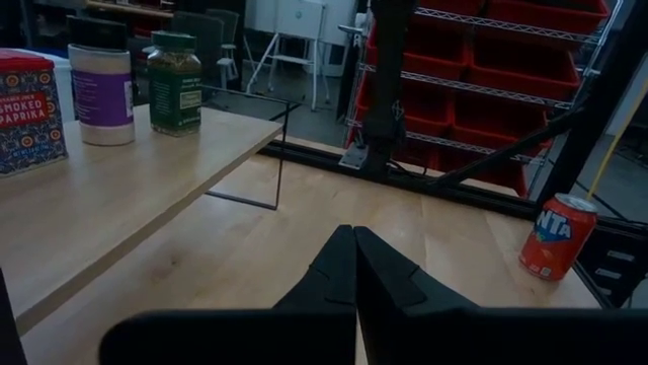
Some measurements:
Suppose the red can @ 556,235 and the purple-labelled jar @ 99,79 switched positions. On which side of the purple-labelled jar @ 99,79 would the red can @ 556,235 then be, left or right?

left

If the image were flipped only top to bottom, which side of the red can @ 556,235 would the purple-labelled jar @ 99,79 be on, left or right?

left

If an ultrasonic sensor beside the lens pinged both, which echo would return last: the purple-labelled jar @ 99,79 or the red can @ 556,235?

the red can

